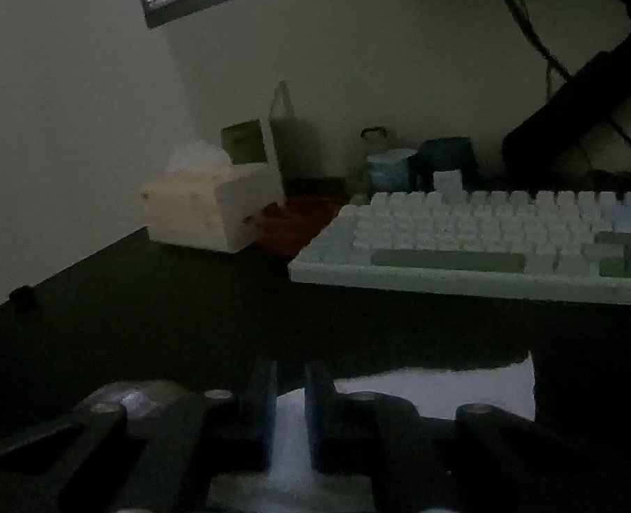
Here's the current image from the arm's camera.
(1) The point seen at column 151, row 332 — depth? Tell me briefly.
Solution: It's 0.399 m away.
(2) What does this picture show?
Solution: It shows a robot gripper's view of a dark desk holding a light-coloured keyboard, a tissue box and a few other items in dim light.
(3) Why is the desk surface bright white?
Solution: It isn't white; the desk is dark.
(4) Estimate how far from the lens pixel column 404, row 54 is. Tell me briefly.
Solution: About 0.603 m.
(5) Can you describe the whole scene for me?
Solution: A dimly lit dark desk stands against a plain wall, with several everyday items along its back. A pale keyboard sits on the right and a tissue box on the left, with something red between them. Dark gripper fingers reach in from the bottom, in front of a whitish piece of something that looks like paper.
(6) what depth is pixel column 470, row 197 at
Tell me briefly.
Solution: I'd estimate 0.449 m.
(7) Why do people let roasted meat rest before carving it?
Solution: Resting helps the meat hold on to more of its juices when it is cut.
